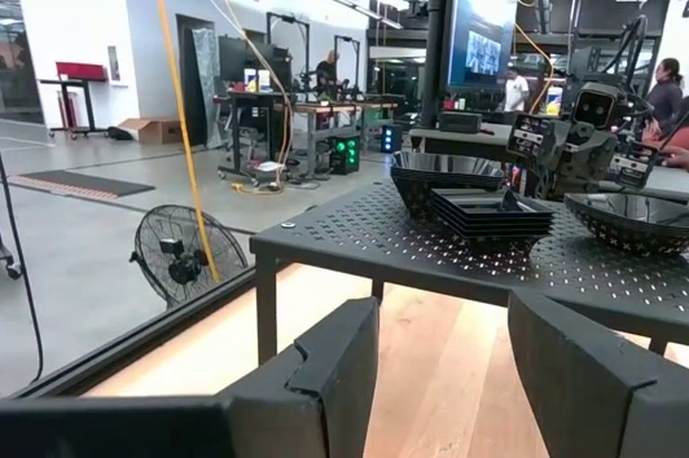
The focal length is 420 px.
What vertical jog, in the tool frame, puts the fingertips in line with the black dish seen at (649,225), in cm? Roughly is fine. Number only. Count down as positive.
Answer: 4
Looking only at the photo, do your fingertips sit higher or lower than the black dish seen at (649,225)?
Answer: lower
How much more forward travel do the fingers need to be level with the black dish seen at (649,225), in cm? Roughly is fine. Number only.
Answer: 16
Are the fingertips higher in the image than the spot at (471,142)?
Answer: no
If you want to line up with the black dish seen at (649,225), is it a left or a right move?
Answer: right
